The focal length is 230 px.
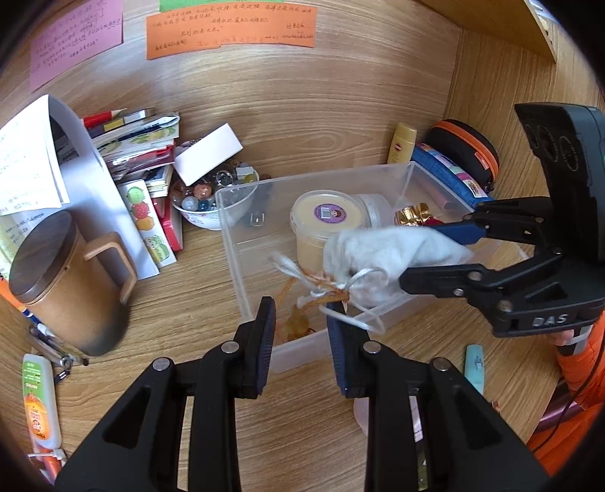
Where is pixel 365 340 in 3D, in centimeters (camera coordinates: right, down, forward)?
(2.5, 3.8, 8.4)

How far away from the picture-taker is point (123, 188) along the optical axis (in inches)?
6.00

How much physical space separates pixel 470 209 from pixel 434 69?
309 mm

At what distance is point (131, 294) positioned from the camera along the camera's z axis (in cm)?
20.0

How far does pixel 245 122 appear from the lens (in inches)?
10.63

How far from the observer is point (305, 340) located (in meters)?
0.117

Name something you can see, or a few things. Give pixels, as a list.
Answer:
- brown lidded mug [64, 280]

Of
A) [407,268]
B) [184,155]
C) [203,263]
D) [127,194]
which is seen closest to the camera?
[407,268]

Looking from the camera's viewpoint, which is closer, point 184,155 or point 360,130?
point 184,155

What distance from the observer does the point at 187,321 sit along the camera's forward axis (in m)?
0.190

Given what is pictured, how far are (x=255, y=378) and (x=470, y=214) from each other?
0.182 m

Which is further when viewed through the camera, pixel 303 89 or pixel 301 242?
pixel 303 89

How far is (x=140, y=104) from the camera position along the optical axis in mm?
187

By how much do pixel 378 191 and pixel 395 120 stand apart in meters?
0.185

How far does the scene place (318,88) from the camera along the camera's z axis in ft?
0.895

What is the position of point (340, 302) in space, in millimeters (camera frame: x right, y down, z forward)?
(19, 29, 111)

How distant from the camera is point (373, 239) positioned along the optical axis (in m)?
0.132

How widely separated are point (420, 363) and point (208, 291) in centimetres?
20.0
